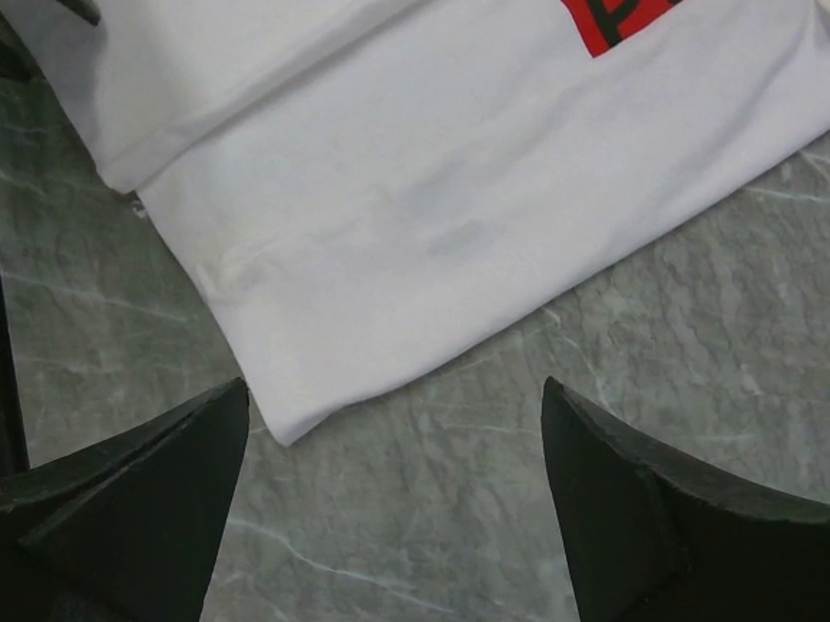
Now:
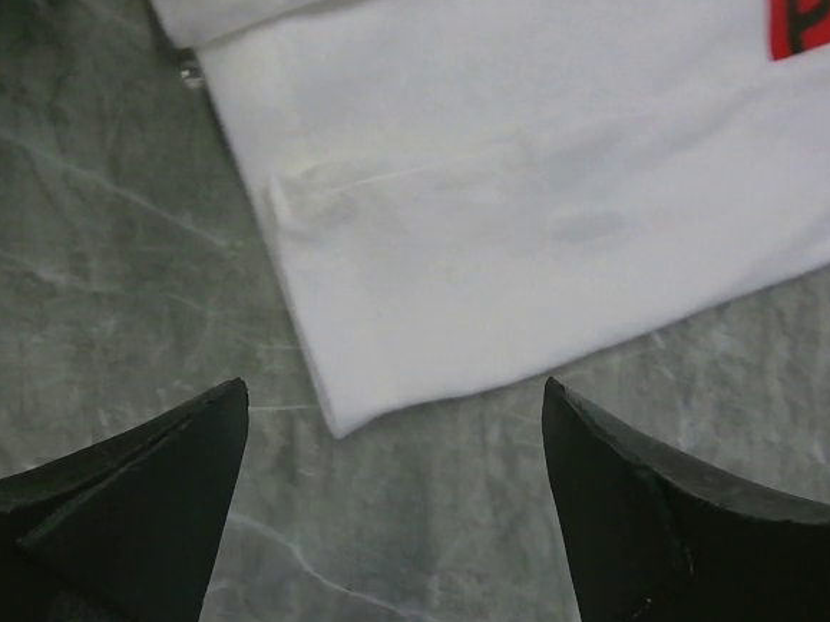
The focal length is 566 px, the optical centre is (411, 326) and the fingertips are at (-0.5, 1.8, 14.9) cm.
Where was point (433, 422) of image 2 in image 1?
[370, 421]
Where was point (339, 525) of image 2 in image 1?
[314, 517]
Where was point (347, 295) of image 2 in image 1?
[273, 337]
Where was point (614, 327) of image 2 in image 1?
[499, 313]
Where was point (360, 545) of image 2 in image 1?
[335, 531]
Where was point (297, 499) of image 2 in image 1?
[277, 501]
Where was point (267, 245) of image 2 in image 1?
[212, 314]
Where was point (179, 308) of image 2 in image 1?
[164, 373]
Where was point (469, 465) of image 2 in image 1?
[409, 452]
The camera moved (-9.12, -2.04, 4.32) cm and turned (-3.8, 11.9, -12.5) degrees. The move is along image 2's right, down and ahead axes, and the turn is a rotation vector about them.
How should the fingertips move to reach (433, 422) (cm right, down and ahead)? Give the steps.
Match in image 1: (370, 421)
Lens distortion: small
Corrected for the turn = (370, 421) rotated by (3.8, -11.9, 12.5) degrees = (234, 361)
Parallax in x = 234 - 433 = -199 px
Pixels from centre = 234 - 411 = -177 px
Depth = (focal length · move right - pixels from centre · move ahead) / parallax = (566 · (-9.12) - (-177) · 4.32) / (-199) = (-5161.92 - (-764.64)) / (-199) = -4397.28 / (-199) = 22.1 cm
Right of the camera = (x - centre x) · depth / focal length = (433 - 411) · 22.1 / 566 = 0.9 cm
Down from the camera = (y - centre y) · depth / focal length = (422 - 326) · 22.1 / 566 = 3.7 cm
From the fingertips = (right, down, depth) - fingertips = (0.9, 3.7, 22.1) - (-0.5, 1.8, 14.9) = (1.4, 1.9, 7.2) cm
Between the fingers? no
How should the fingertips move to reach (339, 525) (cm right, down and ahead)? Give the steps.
Match in image 1: (314, 517)
Lens distortion: small
Corrected for the turn = (314, 517) rotated by (3.8, -11.9, 12.5) degrees = (153, 448)
Parallax in x = 153 - 339 = -186 px
Pixels from centre = 153 - 411 = -258 px
Depth = (focal length · move right - pixels from centre · move ahead) / parallax = (566 · (-9.12) - (-258) · 4.32) / (-186) = (-5161.92 - (-1114.56)) / (-186) = -4047.36 / (-186) = 21.8 cm
Right of the camera = (x - centre x) · depth / focal length = (339 - 411) · 21.8 / 566 = -2.8 cm
Down from the camera = (y - centre y) · depth / focal length = (525 - 326) · 21.8 / 566 = 7.7 cm
From the fingertips = (right, down, depth) - fingertips = (-2.8, 7.7, 21.8) - (-0.5, 1.8, 14.9) = (-2.3, 5.9, 6.9) cm
Between the fingers? no
